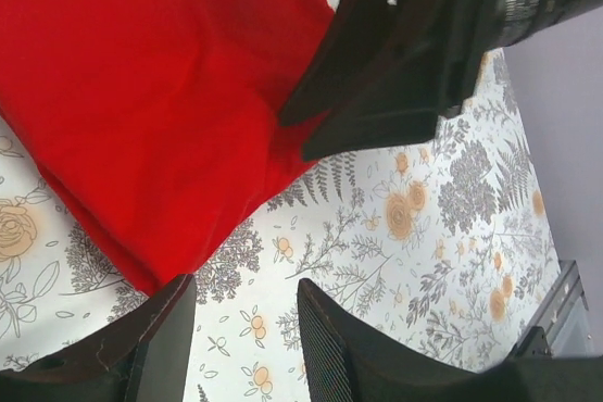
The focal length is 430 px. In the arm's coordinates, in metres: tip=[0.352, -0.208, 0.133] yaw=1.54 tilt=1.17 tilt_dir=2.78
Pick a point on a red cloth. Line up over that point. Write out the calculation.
Red cloth: at (142, 83)
Going straight down, the gripper lands at: (118, 294)
Offset right in the image ≈ -0.004 m
Offset up in the image ≈ 0.115 m
Image right, in the arm's axes = (cos(yaw), sin(yaw)) = (cos(1.54), sin(1.54)) = (0.031, 1.000)
Image up, in the arm's axes = (-sin(yaw), cos(yaw)) = (-1.000, 0.031)
Move = offset right · image right + offset up · image up = -0.004 · (0.031, 1.000) + 0.115 · (-1.000, 0.031) = (-0.115, 0.000) m
Target = tip + move = (0.352, -0.208) + (-0.115, 0.000) = (0.237, -0.208) m
Length of the move = √((-0.115)² + 0.000²) = 0.115 m
Already lined up (within 0.02 m)? 0.115 ≥ 0.02, so no
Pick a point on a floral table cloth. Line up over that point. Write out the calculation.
Floral table cloth: at (425, 236)
Going straight down, the gripper lands at: (118, 294)
Offset right in the image ≈ 0.317 m
Offset up in the image ≈ 0.069 m
Image right, in the arm's axes = (cos(yaw), sin(yaw)) = (cos(1.54), sin(1.54)) = (0.031, 1.000)
Image up, in the arm's axes = (-sin(yaw), cos(yaw)) = (-1.000, 0.031)
Move = offset right · image right + offset up · image up = 0.317 · (0.031, 1.000) + 0.069 · (-1.000, 0.031) = (-0.059, 0.319) m
Target = tip + move = (0.352, -0.208) + (-0.059, 0.319) = (0.293, 0.111) m
Length of the move = √((-0.059)² + 0.319²) = 0.324 m
Already lined up (within 0.02 m)? 0.324 ≥ 0.02, so no
